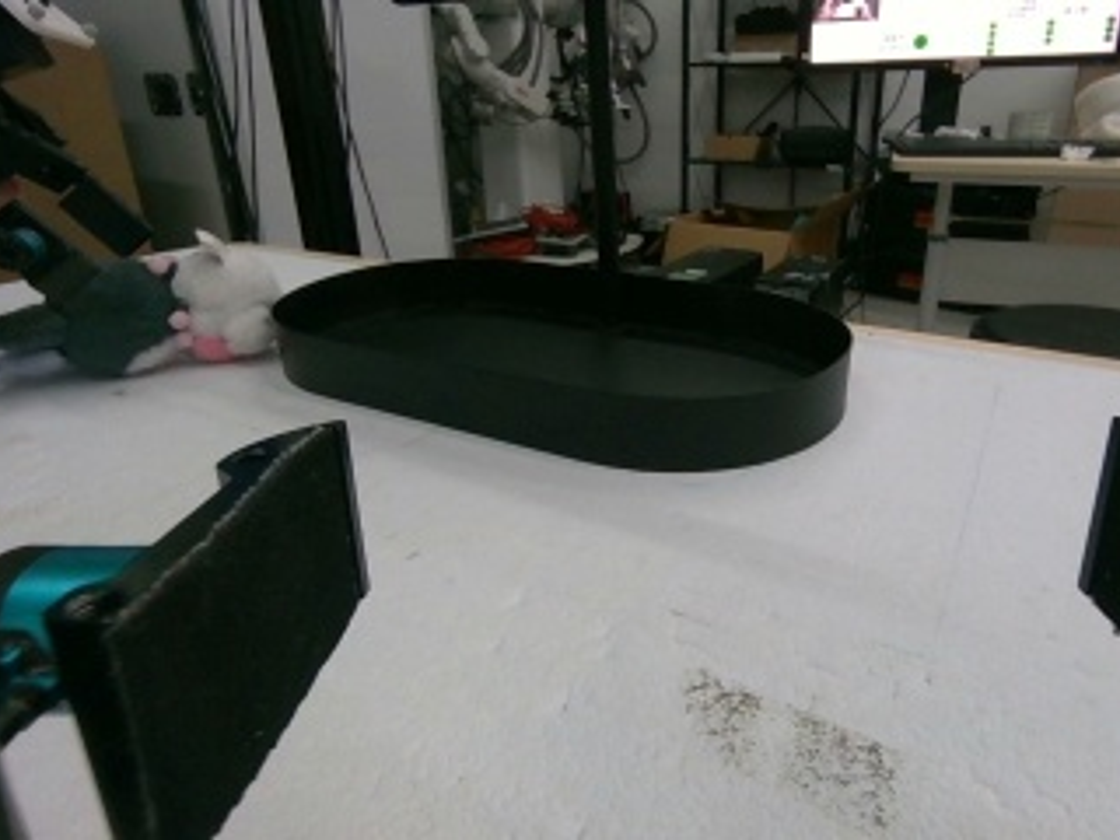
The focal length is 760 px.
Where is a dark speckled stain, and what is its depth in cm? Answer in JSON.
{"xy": [785, 747], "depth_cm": 16.5}
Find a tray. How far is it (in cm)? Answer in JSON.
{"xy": [488, 348], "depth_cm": 40.7}
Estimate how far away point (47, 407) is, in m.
0.34
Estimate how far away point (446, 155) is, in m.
2.93
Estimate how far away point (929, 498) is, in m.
0.26
